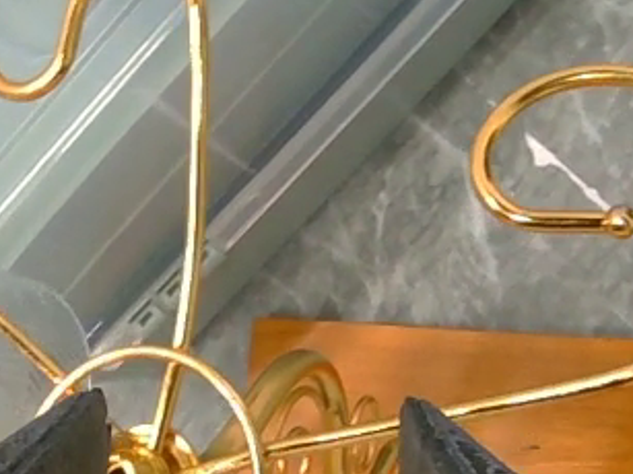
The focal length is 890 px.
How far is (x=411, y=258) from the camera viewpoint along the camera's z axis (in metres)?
0.503

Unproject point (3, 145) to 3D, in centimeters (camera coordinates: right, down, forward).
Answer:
(-12.2, -3.5, 34.6)

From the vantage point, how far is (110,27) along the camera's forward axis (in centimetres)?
34.5

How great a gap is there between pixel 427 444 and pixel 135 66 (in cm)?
25.7

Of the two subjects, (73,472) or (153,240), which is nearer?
(73,472)

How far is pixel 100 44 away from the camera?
34.5 cm

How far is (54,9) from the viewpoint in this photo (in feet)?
1.155

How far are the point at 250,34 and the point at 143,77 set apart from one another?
0.047 meters

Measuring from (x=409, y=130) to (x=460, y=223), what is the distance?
64mm

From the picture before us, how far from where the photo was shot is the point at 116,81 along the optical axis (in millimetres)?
342

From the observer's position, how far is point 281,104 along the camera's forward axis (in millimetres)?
401

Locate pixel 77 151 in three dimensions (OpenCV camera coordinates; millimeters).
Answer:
(-93, -33, 346)

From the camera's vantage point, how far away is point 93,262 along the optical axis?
39.5cm

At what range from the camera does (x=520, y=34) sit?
51.1 cm

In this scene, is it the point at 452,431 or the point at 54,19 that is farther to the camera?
the point at 54,19

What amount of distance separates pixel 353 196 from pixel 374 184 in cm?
1.4

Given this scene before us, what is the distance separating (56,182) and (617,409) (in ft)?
0.928

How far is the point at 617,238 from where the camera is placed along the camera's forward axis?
46.6 centimetres

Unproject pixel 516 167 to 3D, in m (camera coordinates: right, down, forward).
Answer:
(0.109, -0.037, 0.495)

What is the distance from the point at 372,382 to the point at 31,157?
0.723 ft

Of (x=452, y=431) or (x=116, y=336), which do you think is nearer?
(x=452, y=431)

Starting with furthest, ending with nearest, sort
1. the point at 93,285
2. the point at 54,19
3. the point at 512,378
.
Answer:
the point at 512,378
the point at 93,285
the point at 54,19

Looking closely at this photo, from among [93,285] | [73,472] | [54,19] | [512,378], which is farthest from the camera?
[512,378]
